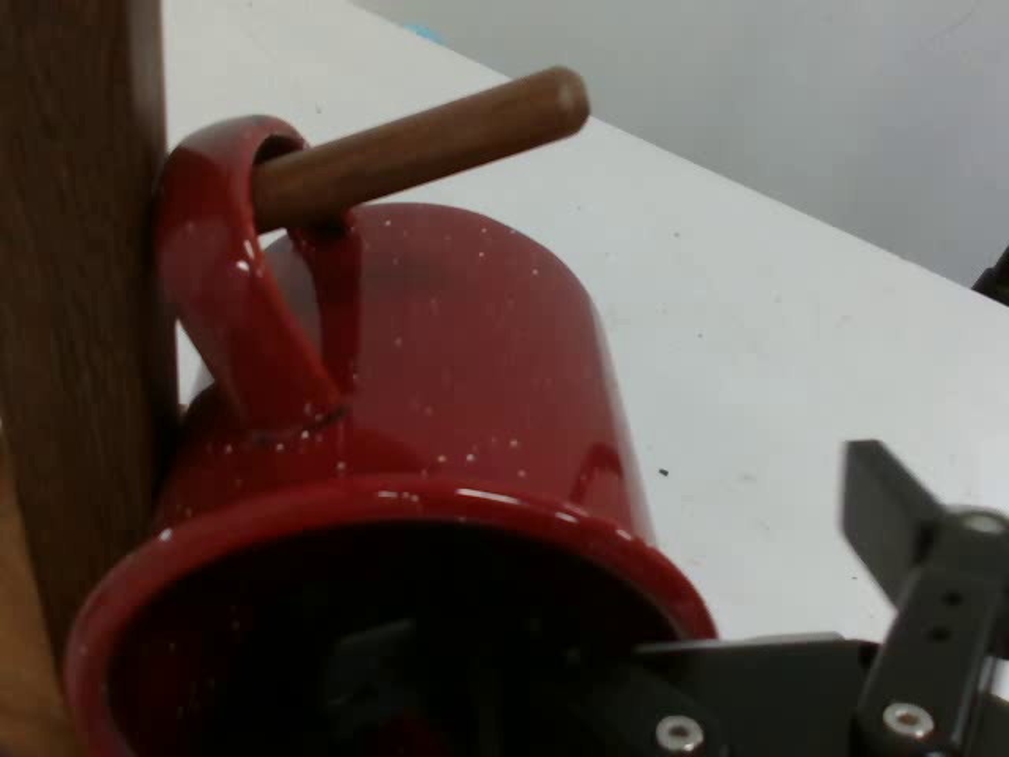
### Reading across the image the way English is read, which one comes earlier, the wooden peg at x=410, y=142 or the post at x=73, y=284?
The post

### Does nudging the post at x=73, y=284 on its left side, as the camera sees it, move it closer or farther, relative to the wooden peg at x=410, y=142?
Closer

